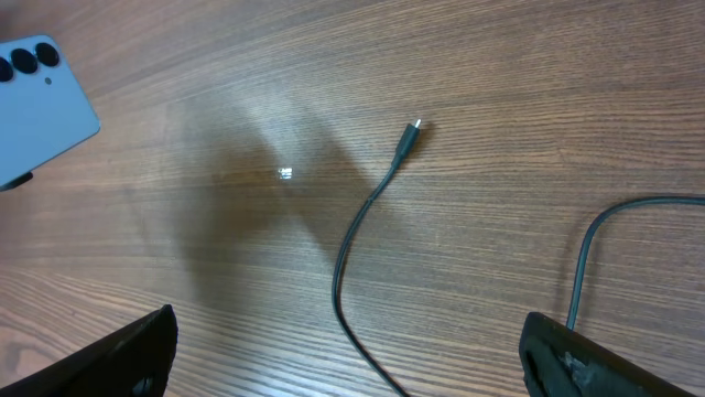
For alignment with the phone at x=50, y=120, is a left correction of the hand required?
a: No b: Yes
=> b
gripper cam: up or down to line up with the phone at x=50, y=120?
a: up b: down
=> a
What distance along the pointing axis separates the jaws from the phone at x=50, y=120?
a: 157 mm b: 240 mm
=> a
